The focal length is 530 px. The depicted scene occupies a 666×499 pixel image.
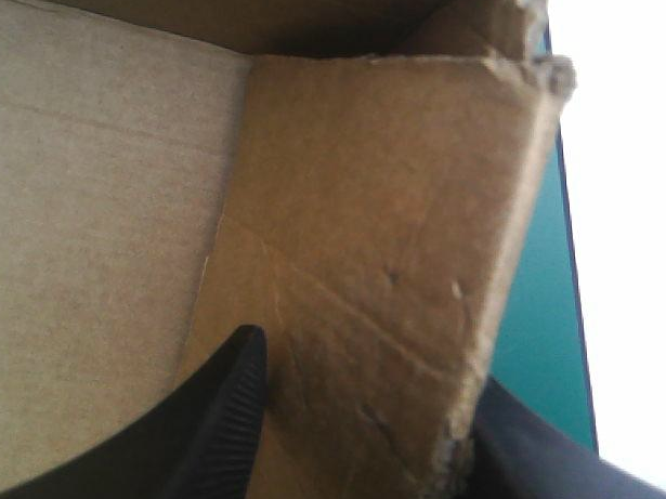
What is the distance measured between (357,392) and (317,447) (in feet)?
0.056

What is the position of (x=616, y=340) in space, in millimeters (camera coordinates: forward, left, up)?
(254, -133, -42)

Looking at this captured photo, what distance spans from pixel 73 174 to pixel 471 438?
14.1cm

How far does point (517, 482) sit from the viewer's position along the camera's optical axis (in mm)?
67

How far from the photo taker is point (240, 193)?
0.534 feet

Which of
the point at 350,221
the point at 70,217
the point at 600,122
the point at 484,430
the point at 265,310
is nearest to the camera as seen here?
the point at 484,430

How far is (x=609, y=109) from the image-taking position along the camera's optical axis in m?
0.233

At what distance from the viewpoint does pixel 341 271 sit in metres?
0.105

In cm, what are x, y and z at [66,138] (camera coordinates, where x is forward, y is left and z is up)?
(16.4, 8.1, 3.4)

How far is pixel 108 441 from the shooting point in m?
0.076

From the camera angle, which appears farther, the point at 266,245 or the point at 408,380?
the point at 266,245

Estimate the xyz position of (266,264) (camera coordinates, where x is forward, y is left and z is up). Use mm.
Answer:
(136, 17, -4)

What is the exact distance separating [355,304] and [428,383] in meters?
0.022

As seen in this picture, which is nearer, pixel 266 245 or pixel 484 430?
pixel 484 430

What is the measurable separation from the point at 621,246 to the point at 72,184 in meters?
0.227

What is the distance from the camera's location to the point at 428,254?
8.5 cm

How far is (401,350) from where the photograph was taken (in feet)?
0.289

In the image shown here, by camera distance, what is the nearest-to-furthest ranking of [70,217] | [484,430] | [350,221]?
[484,430], [350,221], [70,217]

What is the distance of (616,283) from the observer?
0.248m

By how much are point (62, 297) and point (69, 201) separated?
0.102ft

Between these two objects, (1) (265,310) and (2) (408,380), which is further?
(1) (265,310)

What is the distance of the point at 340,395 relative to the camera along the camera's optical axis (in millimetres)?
100

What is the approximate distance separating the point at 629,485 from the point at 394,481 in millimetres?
34
